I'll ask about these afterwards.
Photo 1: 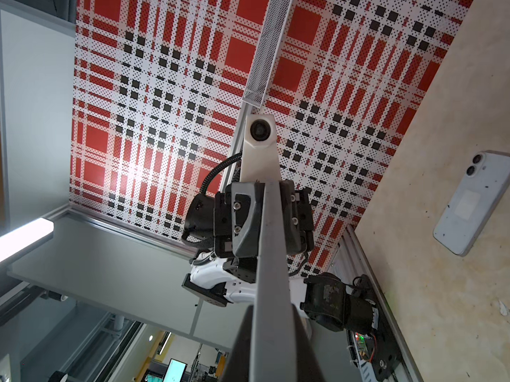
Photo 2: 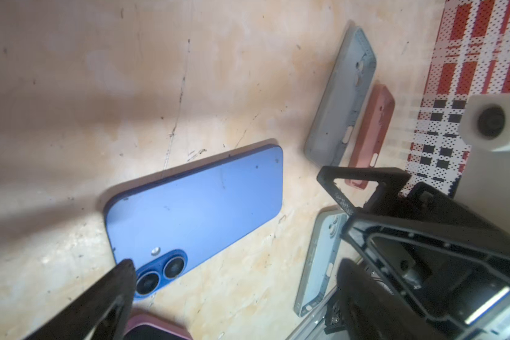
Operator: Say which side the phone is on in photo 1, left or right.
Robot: right
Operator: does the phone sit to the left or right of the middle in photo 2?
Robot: left
